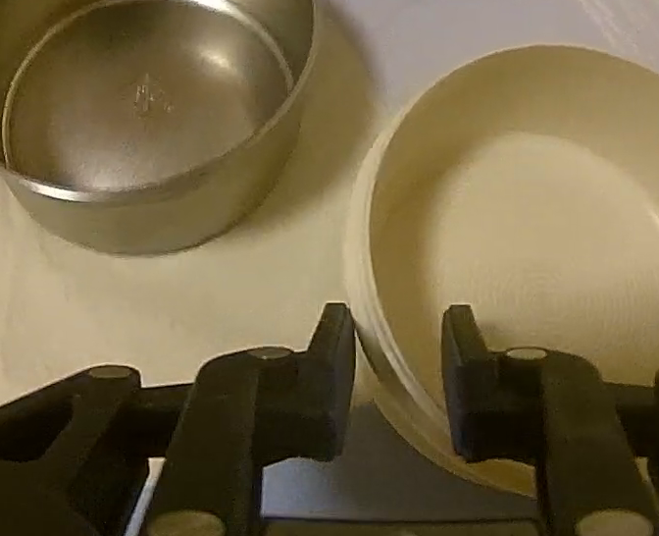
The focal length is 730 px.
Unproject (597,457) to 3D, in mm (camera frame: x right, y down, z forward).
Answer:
(29, 22, 75)

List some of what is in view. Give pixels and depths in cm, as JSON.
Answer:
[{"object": "steel bowl", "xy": [135, 69], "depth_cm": 23.5}]

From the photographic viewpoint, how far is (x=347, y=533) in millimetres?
66

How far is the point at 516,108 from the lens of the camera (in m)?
0.19

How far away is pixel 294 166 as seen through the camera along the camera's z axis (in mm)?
230

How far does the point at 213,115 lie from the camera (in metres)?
0.23

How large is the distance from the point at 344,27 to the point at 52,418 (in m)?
0.20

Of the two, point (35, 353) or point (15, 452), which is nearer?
point (15, 452)

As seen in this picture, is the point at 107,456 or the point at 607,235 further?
the point at 607,235

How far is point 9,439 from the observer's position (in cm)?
8.3

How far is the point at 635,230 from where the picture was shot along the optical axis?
0.20 metres

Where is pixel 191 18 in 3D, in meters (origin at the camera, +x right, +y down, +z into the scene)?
(-0.050, -0.086, 0.243)

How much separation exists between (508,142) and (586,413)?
12.5 cm

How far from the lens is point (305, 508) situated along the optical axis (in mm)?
195

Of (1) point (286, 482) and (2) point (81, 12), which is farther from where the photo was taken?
(2) point (81, 12)

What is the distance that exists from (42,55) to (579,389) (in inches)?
8.34

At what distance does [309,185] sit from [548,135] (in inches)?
2.96

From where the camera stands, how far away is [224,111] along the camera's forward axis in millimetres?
234
